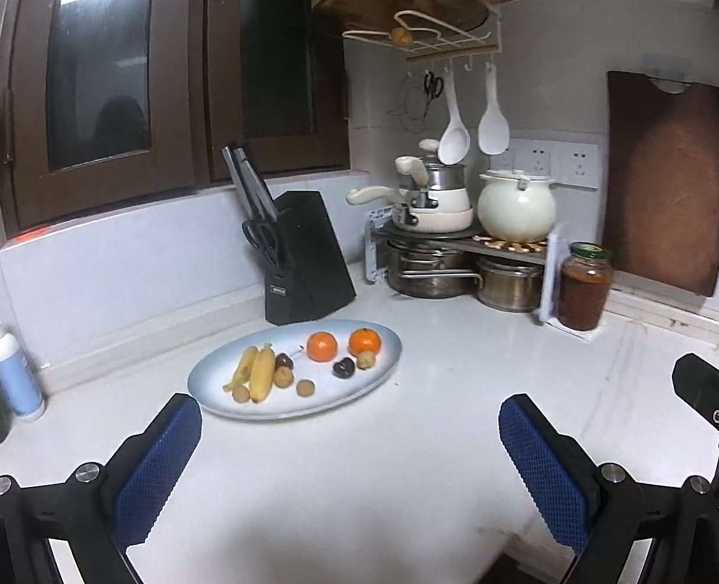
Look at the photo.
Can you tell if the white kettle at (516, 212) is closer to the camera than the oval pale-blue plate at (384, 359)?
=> No
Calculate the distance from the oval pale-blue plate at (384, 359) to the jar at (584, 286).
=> 36.7 centimetres
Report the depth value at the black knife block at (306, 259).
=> 61.1 centimetres
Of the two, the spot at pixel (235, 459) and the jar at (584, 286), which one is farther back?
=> The jar at (584, 286)
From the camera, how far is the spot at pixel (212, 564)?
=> 22.1 centimetres
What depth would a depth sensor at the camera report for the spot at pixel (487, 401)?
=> 42.5 centimetres
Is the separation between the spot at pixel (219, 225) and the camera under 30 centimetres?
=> No
